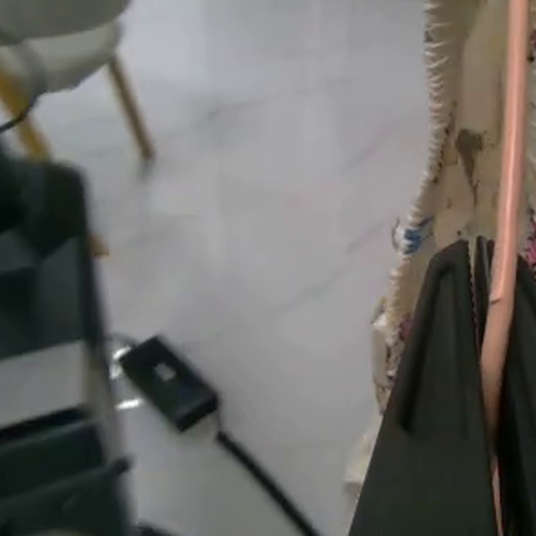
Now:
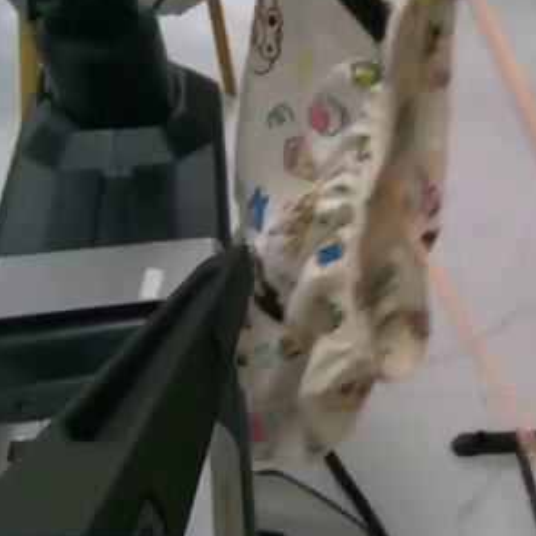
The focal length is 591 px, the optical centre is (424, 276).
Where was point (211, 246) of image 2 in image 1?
[79, 352]
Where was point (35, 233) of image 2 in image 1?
out of view
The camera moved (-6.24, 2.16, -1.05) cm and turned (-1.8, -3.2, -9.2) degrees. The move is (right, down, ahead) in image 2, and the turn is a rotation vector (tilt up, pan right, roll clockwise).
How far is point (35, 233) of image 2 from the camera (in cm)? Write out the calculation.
Match in image 1: out of view, so can't triangulate
Estimated depth ≈ 38.7 cm
